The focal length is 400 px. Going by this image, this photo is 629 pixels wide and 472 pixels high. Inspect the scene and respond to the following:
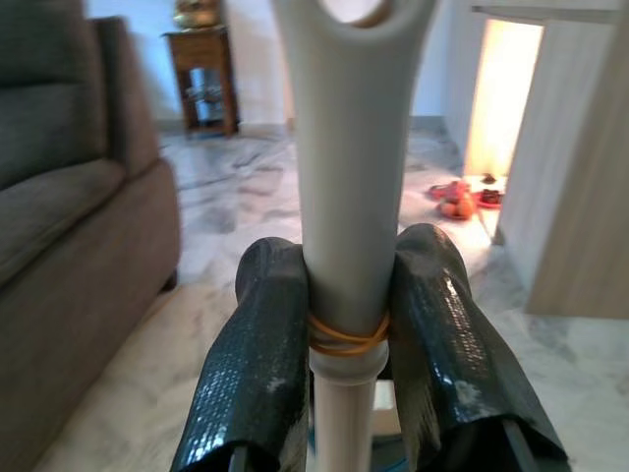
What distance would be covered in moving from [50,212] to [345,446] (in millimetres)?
907

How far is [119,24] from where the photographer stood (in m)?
1.00

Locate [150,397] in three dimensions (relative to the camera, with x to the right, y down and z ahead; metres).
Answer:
(-0.426, 0.417, 1.020)

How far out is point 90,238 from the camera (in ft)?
2.90

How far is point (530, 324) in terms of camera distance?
1.16 meters

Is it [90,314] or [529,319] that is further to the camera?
[529,319]

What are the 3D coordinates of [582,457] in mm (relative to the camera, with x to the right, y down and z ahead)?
(552, 465, 832)

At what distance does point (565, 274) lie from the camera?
1105 mm

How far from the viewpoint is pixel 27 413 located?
0.81 m

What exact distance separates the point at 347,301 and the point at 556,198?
3.749ft

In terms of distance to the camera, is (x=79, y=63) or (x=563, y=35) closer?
(x=79, y=63)

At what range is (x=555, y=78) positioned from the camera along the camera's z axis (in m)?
1.07

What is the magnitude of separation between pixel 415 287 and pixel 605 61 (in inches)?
40.68

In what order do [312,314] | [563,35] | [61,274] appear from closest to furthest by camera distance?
[312,314], [61,274], [563,35]

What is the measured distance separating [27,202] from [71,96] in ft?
0.83

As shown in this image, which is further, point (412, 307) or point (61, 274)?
point (61, 274)

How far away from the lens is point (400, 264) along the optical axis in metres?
0.08

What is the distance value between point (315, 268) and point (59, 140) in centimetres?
101.8

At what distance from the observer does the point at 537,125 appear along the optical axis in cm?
118.4

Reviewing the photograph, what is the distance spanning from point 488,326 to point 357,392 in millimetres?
47

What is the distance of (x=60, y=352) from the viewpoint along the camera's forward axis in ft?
2.77

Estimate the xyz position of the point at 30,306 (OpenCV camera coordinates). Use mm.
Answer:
(-588, 147, 818)

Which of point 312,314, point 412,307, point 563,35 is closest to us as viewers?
point 412,307
